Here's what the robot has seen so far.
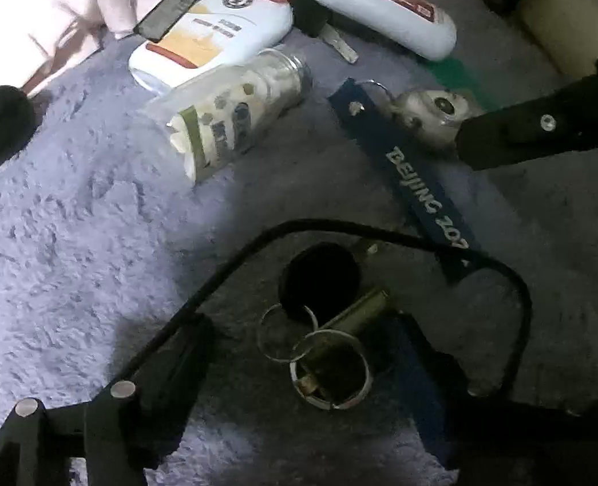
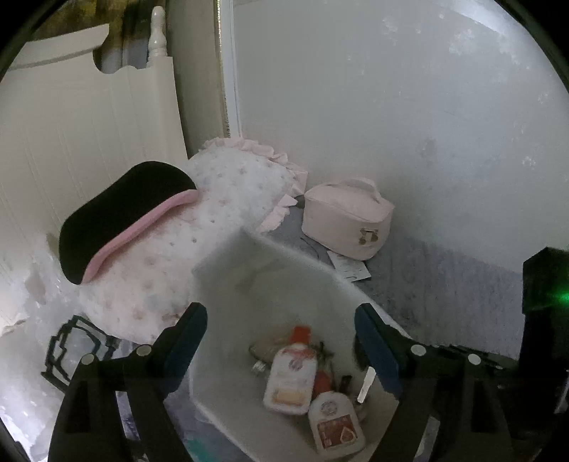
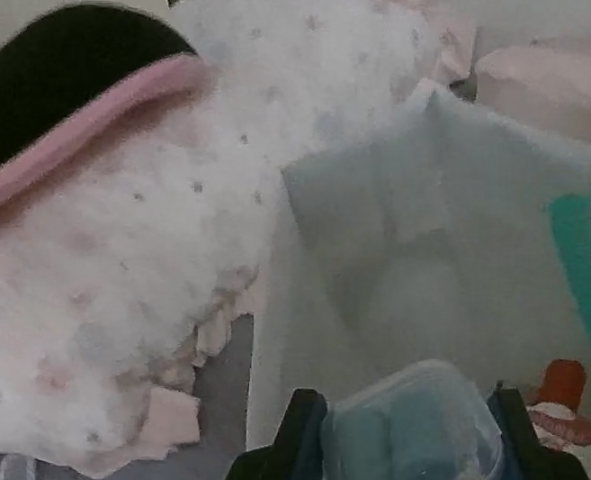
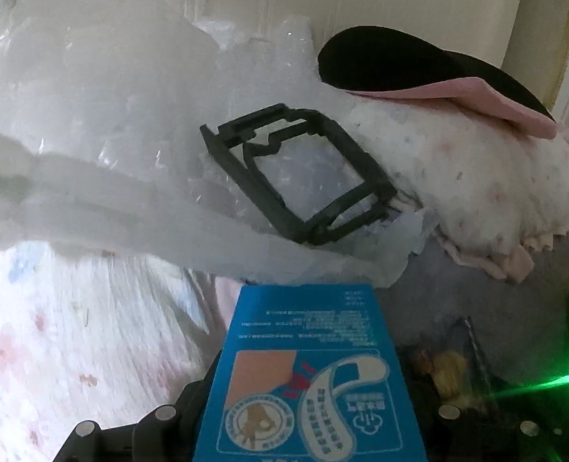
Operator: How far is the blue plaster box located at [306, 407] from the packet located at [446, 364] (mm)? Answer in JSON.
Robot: {"estimate_mm": 126}
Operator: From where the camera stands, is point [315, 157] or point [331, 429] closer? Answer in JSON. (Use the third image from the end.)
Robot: {"estimate": "point [331, 429]"}
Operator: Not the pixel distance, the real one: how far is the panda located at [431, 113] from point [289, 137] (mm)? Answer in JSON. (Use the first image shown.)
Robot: {"estimate_mm": 65}
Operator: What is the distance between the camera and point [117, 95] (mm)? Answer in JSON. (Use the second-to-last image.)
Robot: {"estimate_mm": 388}
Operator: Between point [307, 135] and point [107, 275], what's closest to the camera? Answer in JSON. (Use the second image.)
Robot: {"estimate": "point [107, 275]"}
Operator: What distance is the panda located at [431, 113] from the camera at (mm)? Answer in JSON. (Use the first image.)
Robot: {"estimate_mm": 139}
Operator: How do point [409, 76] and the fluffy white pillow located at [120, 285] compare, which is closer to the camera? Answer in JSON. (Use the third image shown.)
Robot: {"estimate": "fluffy white pillow located at [120, 285]"}
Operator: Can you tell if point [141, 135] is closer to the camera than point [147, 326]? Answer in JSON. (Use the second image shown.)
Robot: {"estimate": false}
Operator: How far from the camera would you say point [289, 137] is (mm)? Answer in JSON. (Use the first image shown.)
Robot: {"estimate_mm": 155}
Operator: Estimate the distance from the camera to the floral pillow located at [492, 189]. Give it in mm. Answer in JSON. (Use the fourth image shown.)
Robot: {"estimate_mm": 222}
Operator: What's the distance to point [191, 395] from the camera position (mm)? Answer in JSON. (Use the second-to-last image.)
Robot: {"estimate_mm": 338}
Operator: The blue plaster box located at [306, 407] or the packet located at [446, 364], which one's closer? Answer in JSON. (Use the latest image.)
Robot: {"estimate": "blue plaster box"}
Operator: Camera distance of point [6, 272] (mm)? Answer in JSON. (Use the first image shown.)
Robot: {"estimate_mm": 116}
